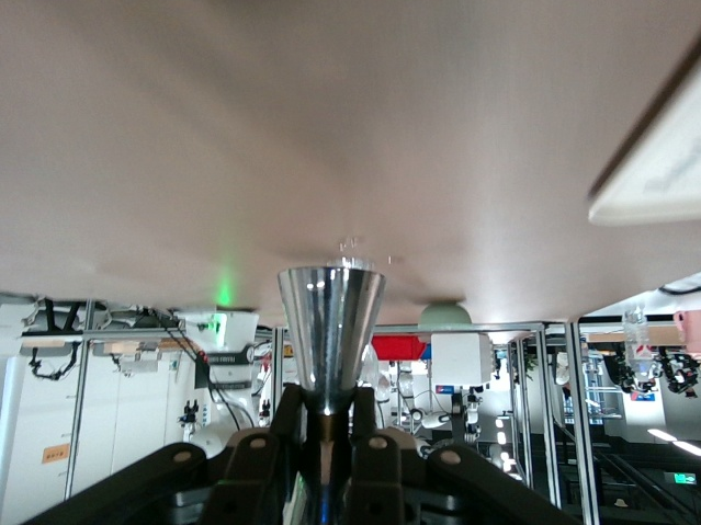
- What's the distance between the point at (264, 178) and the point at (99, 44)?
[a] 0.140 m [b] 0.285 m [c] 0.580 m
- a
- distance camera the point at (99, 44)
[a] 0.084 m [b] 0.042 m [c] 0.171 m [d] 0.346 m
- c
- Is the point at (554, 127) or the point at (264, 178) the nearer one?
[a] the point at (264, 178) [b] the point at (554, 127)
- b
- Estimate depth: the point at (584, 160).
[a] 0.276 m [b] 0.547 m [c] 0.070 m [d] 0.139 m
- a
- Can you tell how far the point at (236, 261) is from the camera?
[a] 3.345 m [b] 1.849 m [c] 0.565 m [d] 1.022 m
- c
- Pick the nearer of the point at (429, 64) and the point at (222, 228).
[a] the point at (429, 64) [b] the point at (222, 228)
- a
